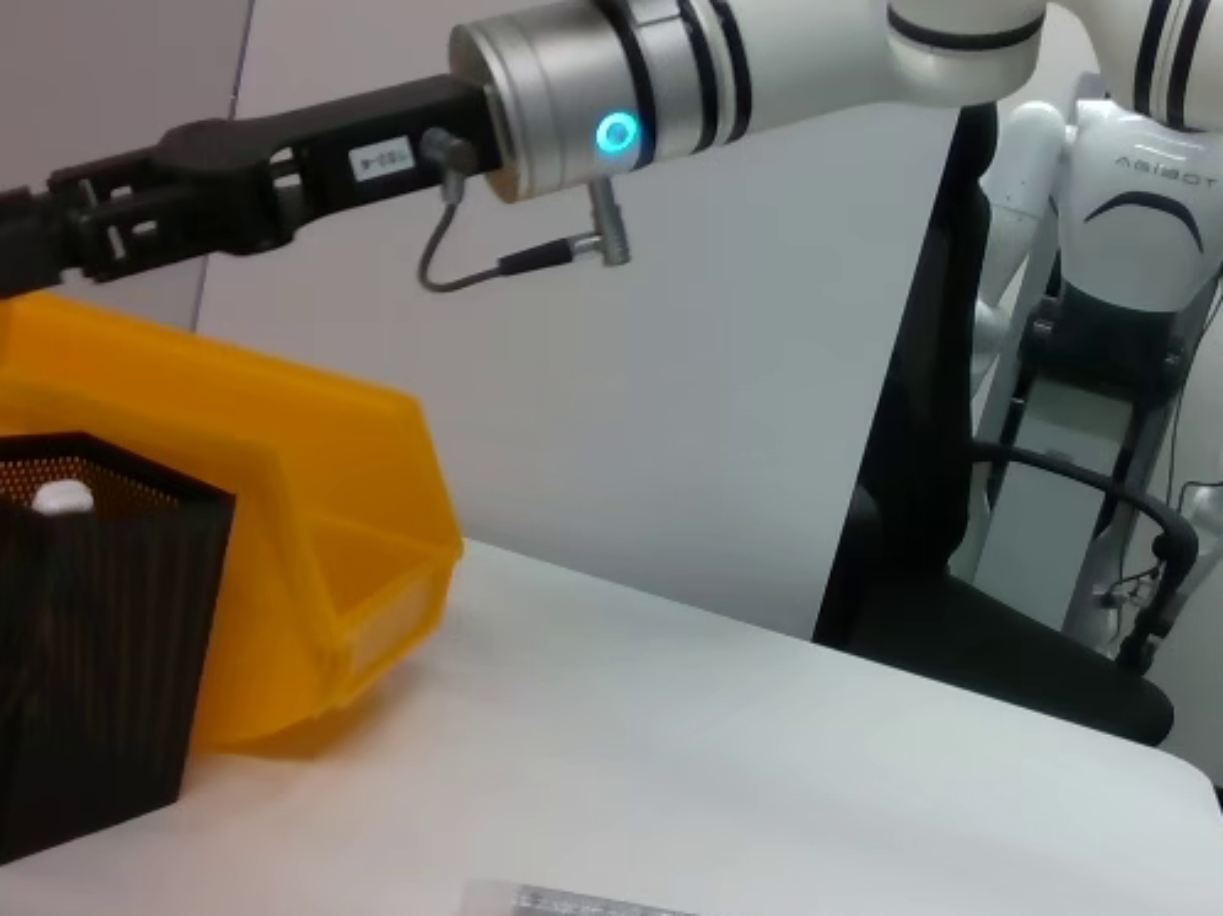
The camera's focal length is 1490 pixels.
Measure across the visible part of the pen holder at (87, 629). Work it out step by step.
Actual size ≈ 12.3 cm
Edges: (116, 448), (116, 823)
Size in pixels = 823 - 448 = 375 px
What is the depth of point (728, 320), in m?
0.875
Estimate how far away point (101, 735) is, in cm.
46.2
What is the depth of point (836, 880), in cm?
57.3
